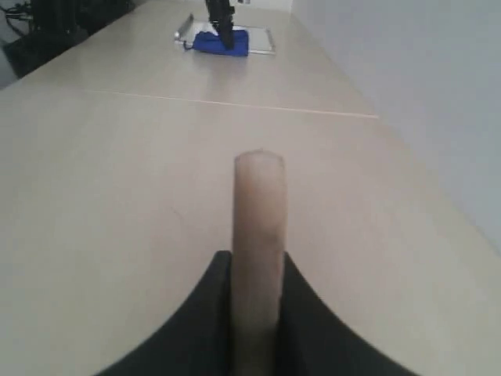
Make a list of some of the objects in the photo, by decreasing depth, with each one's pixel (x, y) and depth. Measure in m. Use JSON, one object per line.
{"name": "white tray", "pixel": [261, 41], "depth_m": 1.239}
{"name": "blue cloth", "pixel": [208, 42], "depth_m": 1.066}

